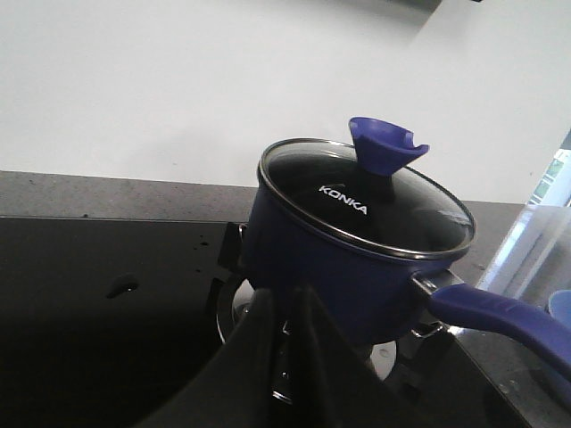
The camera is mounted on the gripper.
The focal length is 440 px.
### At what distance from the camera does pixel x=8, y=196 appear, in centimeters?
45.5 centimeters

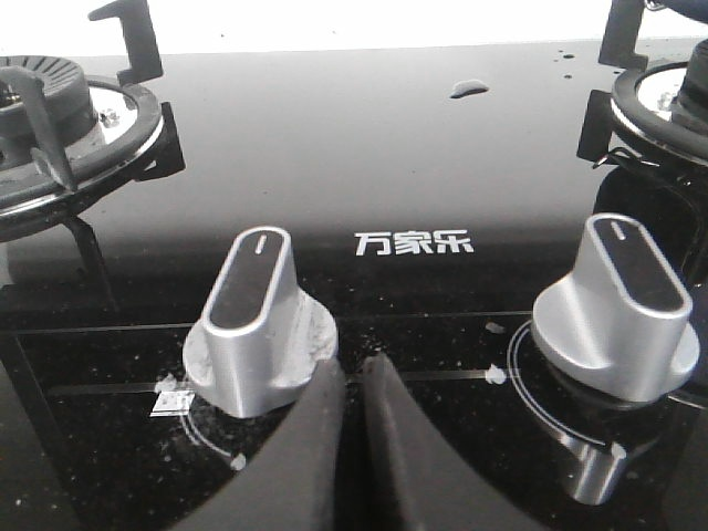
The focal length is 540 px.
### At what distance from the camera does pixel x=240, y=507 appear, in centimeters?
6.4 centimeters

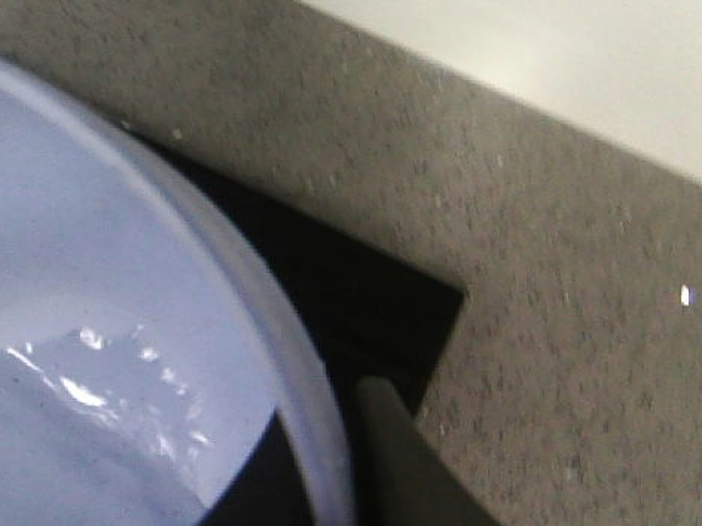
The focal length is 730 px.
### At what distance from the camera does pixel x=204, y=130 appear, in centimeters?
35.9 centimeters

